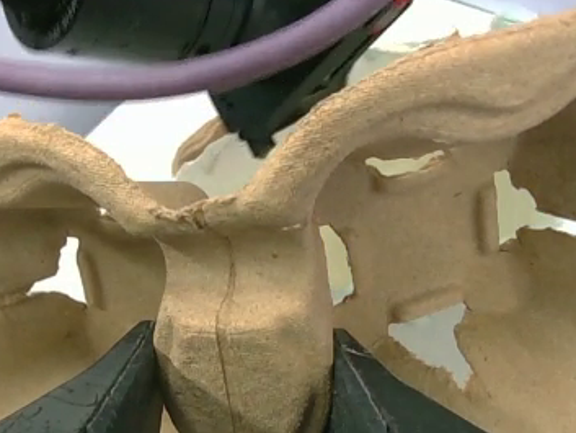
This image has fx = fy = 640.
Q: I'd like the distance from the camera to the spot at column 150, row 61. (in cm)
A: ~22.1 centimeters.
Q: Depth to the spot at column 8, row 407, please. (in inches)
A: ~6.8 inches.
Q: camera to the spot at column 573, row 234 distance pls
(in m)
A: ~0.159 meters.
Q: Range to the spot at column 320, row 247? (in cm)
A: ~13.0 centimeters.
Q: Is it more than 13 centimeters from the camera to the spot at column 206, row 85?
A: Yes.
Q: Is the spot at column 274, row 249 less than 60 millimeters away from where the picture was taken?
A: No.
